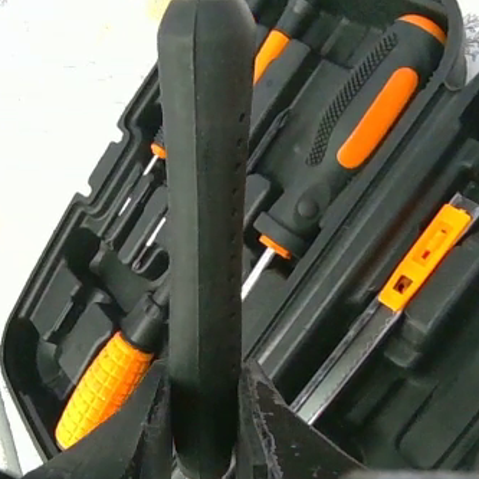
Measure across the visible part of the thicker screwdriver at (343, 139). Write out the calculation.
Real span ≈ 9.9 cm
Opposite edges: (265, 247), (430, 19)
Apparent span = √((430 − 265)² + (247 − 19)²) = 281 px
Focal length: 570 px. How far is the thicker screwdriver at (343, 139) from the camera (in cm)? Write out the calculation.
Depth = focal length × real span ÷ apparent span = 570 × 9.9 ÷ 281 = 20.1 cm
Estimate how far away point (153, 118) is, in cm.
28.5
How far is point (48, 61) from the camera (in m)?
0.420
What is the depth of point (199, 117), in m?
0.095
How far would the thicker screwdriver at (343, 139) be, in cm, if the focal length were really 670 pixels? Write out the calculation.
Depth = focal length × real span ÷ apparent span = 670 × 9.9 ÷ 281 = 23.6 cm
